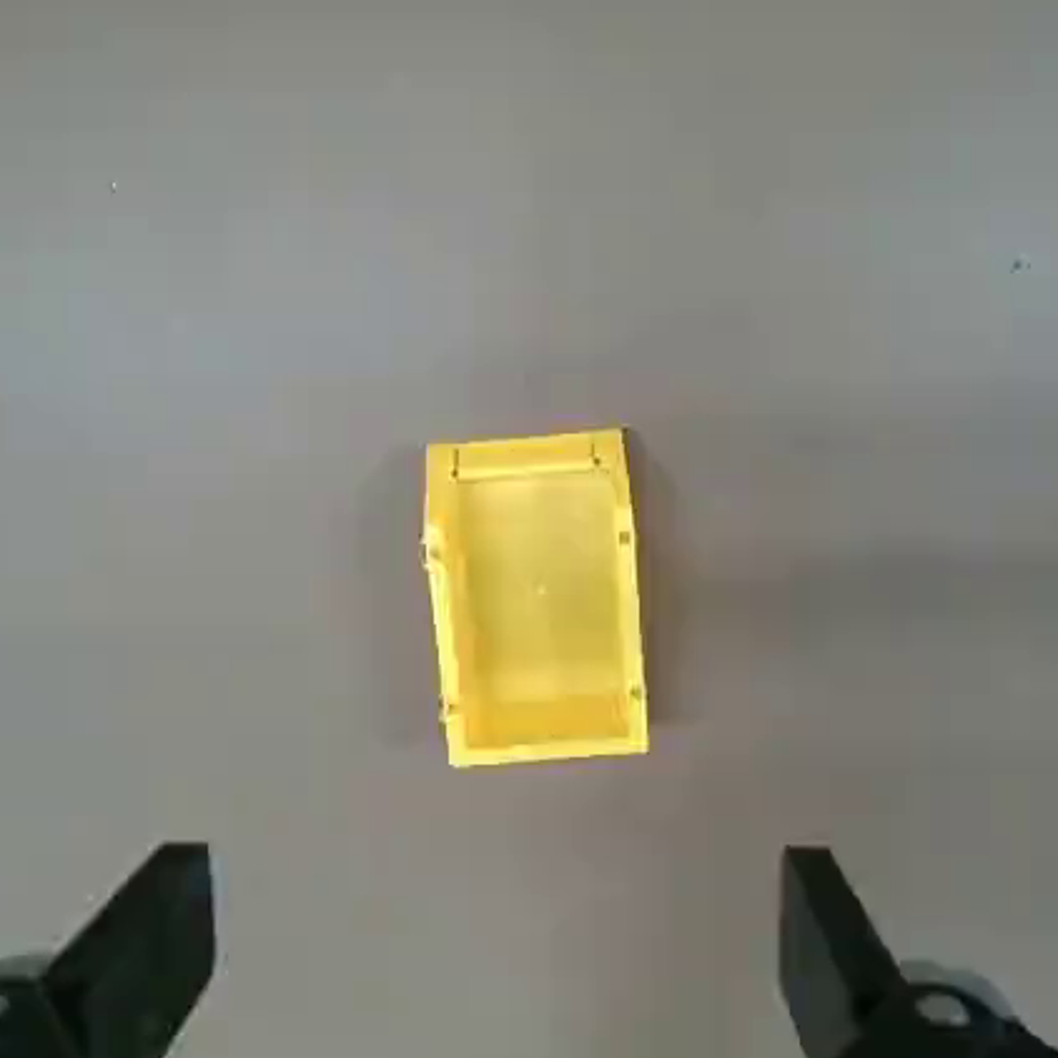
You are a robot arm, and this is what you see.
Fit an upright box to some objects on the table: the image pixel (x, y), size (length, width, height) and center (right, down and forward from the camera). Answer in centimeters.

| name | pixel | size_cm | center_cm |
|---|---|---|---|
| yellow plastic box | [530, 545] | [18.3, 11.6, 7.0] | [0.5, 4.0, 57.4] |

